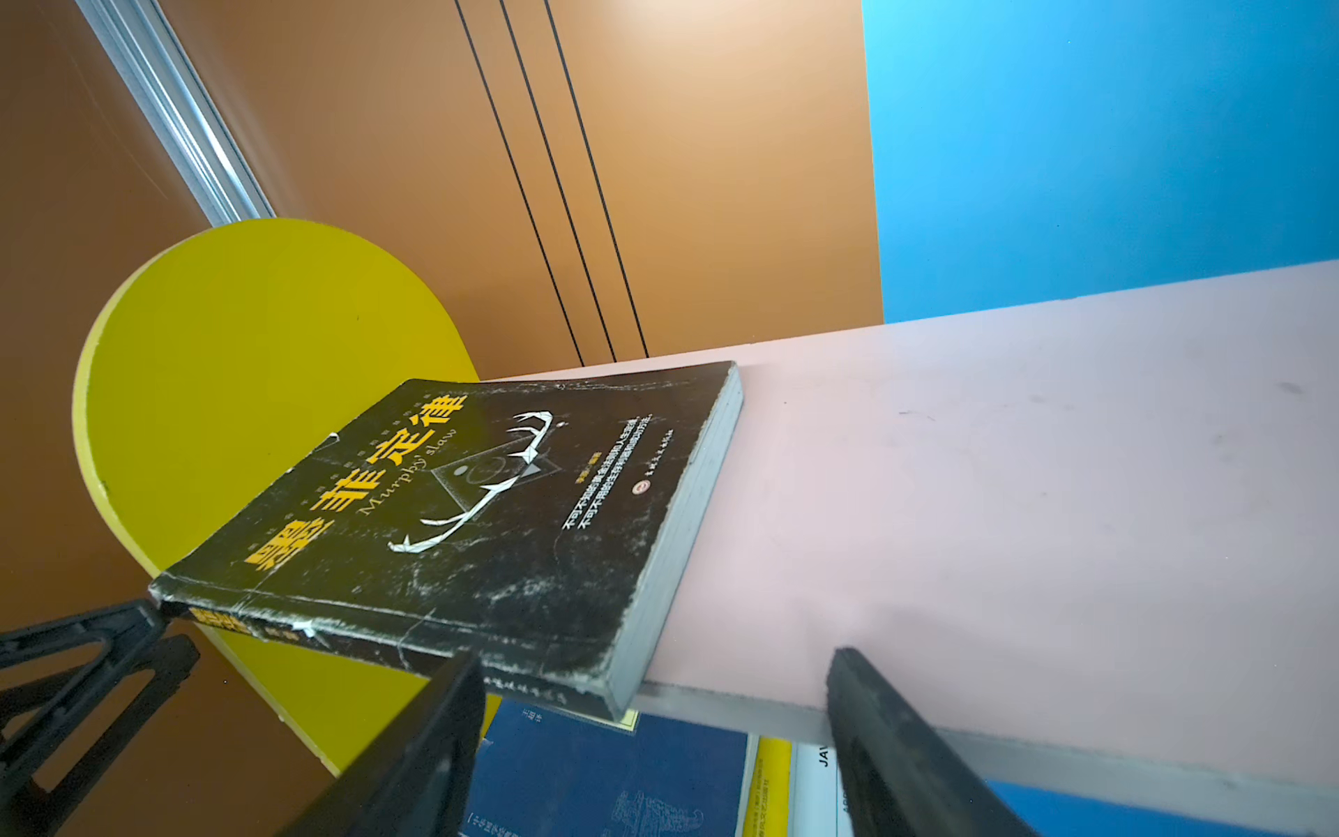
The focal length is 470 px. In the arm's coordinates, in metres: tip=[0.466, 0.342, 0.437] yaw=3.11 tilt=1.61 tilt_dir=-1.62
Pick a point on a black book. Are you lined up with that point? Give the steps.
Black book: pixel (471, 508)
Where the gripper would land if it went straight down: (673, 736)
Gap right in the image ≈ -0.062 m
Gap up in the image ≈ 0.071 m
Image right, in the arm's axes = (cos(yaw), sin(yaw)) = (cos(3.11), sin(3.11)) = (-1.000, 0.032)
Image up, in the arm's axes = (-sin(yaw), cos(yaw)) = (-0.032, -1.000)
Move = gap right × image right + gap up × image up = -0.062 × (-1.000, 0.032) + 0.071 × (-0.032, -1.000) = (0.060, -0.073) m
New position = tip + move = (0.466, 0.342) + (0.060, -0.073) = (0.526, 0.269) m
Length of the move = √(0.060² + (-0.073)²) = 0.094 m
Lined up (within 0.02 m)? 0.094 ≥ 0.02, so no
